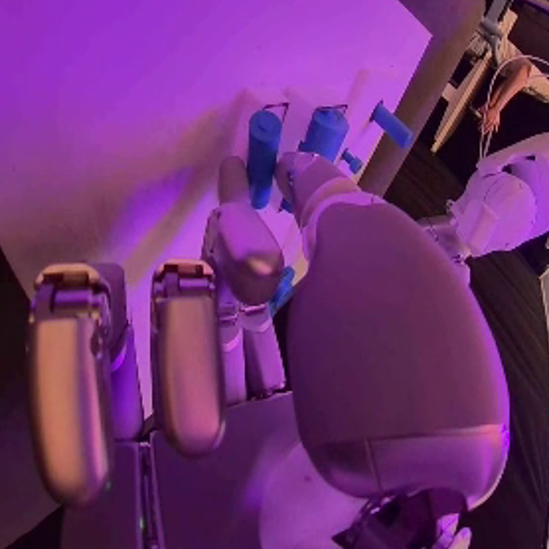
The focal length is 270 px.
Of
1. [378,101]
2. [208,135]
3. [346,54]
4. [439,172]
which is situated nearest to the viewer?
[208,135]

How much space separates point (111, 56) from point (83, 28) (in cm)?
1.2

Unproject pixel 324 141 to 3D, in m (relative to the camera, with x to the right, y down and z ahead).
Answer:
(0.029, -0.061, 0.143)

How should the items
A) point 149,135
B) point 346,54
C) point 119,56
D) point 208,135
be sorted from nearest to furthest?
point 119,56 → point 149,135 → point 208,135 → point 346,54

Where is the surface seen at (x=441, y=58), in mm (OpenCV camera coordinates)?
(277, -282, 324)

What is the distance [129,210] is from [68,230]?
0.094ft

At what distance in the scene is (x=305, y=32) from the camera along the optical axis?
0.11 meters

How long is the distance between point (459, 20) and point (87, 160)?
1.662ft

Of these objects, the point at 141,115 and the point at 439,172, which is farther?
the point at 439,172

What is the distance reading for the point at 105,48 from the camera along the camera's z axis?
5.9cm

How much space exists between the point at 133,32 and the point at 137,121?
0.090 ft

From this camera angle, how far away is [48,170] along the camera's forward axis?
6.8 cm

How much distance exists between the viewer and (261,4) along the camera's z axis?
0.09 metres

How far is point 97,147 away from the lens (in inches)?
3.07

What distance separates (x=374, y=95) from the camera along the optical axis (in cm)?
21.5

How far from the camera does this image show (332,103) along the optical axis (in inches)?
5.63

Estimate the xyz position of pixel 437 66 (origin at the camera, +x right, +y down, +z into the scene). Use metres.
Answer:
(0.274, -0.276, 0.336)

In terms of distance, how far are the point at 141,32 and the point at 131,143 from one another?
3.4cm

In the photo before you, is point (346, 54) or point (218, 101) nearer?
point (218, 101)

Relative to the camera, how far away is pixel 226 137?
0.13 m

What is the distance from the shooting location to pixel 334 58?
14.5 cm

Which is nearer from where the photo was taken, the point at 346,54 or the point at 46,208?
the point at 46,208

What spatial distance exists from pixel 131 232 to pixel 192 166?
0.128 ft
